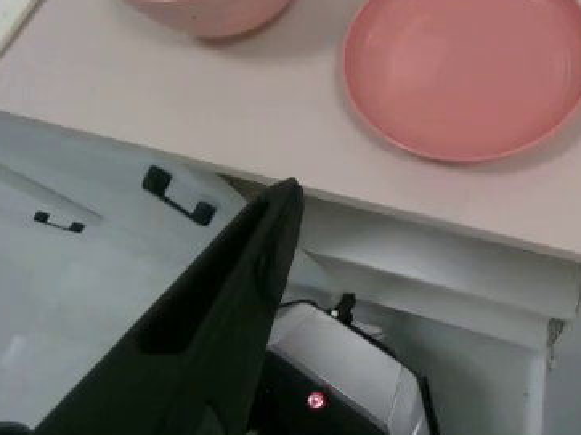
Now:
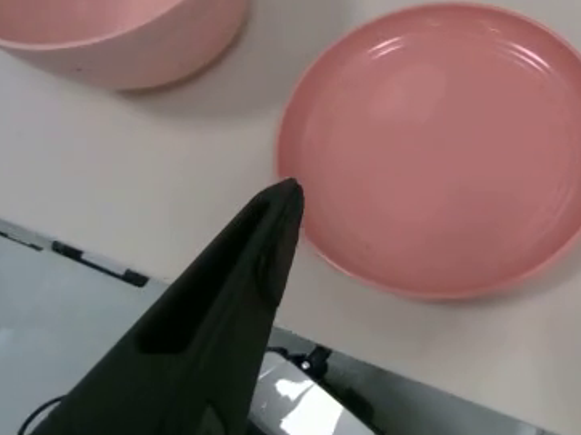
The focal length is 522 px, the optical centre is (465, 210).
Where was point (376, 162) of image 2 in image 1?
[418, 79]
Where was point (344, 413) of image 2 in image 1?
[372, 349]
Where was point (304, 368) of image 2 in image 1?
[333, 315]
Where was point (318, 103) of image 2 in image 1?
[370, 37]
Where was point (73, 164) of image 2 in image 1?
[181, 95]
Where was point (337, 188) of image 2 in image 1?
[391, 99]
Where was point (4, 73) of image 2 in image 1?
[113, 32]
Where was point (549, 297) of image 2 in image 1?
[556, 163]
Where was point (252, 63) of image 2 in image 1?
[313, 13]
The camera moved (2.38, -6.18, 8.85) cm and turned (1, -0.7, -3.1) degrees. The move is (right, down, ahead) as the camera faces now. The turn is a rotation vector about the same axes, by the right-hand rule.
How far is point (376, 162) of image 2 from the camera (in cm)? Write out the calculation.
Match in image 1: (418, 79)
Lens distortion: small
With the camera's turn undone = (418, 79) rotated by (-1, 0.7, 3.1) degrees = (431, 87)
Shift in y = 87 - 162 = -75 px
Pixels from centre = 87 - 210 = -123 px
Depth = (focal length · move down - pixels from centre · move ahead) / shift = (522 · (-6.18) - (-123) · 8.85) / (-75) = (-3225.96 - (-1088.55)) / (-75) = -2137.41 / (-75) = 28.5 cm
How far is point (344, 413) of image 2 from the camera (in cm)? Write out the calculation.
Match in image 1: (372, 349)
Lens distortion: small
With the camera's turn undone = (372, 349) rotated by (-1, 0.7, 3.1) degrees = (371, 353)
Shift in y = 353 - 413 = -60 px
Pixels from centre = 353 - 210 = 143 px
Depth = (focal length · move down - pixels from centre · move ahead) / shift = (522 · (-6.18) - 143 · 8.85) / (-60) = (-3225.96 - 1265.55) / (-60) = -4491.51 / (-60) = 74.9 cm
